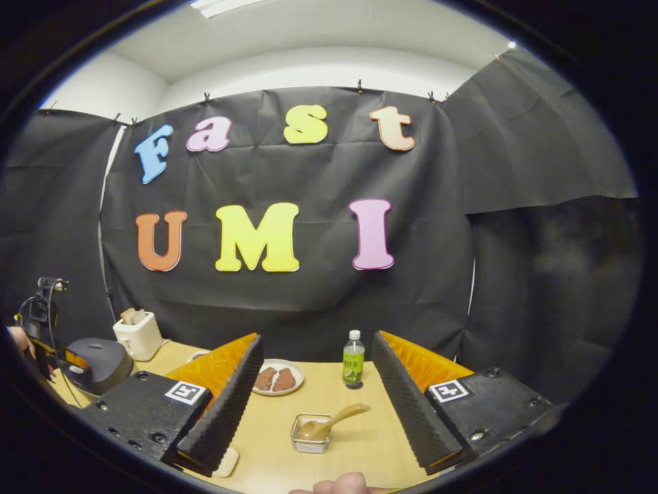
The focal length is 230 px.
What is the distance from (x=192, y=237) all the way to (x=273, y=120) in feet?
2.36

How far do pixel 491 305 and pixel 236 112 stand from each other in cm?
152.8

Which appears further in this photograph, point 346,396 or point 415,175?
point 415,175

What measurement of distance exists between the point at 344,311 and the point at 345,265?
20.8 cm

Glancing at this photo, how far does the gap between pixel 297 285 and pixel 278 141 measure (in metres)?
0.72

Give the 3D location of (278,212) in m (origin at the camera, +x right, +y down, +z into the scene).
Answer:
(-0.202, -0.160, 0.859)

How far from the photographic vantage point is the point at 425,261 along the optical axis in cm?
84.0

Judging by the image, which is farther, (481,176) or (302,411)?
(481,176)

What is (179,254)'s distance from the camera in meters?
0.80

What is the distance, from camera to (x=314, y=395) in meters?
0.50

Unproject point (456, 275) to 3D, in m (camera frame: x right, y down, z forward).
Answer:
(0.551, 0.134, 0.817)

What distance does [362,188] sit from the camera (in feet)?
2.84

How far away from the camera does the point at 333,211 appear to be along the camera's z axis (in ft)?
2.83

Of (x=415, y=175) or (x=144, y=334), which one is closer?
(x=144, y=334)

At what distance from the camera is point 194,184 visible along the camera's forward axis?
31.84 inches

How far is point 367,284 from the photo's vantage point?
83.9 cm

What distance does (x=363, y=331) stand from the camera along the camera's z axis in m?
0.83
